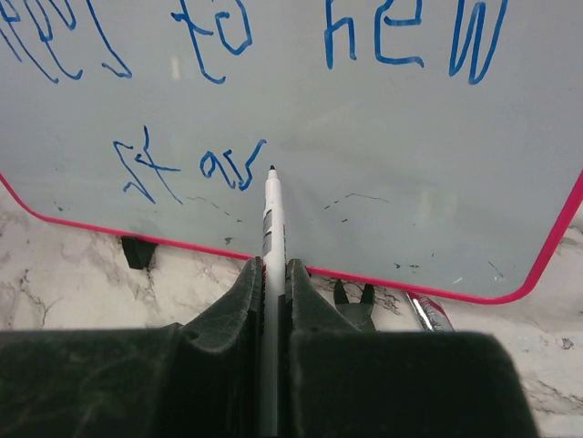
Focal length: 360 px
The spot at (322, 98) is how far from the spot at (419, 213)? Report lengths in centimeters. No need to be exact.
Roughly 8 cm.
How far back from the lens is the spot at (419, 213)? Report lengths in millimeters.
About 195 mm from the camera.
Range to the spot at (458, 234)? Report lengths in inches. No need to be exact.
Roughly 8 in.
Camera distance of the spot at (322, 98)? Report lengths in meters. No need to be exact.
The spot at (322, 98) sits about 0.17 m away.
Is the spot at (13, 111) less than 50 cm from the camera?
Yes.
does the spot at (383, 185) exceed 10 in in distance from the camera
No.
